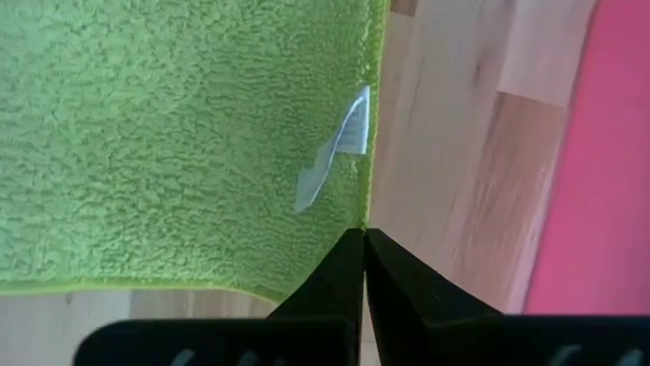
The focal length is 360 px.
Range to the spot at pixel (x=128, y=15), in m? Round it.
0.11 m.
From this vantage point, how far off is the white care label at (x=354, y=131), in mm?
129 mm.
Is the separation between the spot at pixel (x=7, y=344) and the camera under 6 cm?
No.
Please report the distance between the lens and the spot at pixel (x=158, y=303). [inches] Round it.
5 in.
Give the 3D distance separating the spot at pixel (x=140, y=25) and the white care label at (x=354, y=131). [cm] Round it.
8 cm.
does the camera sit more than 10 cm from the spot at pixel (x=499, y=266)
Yes.
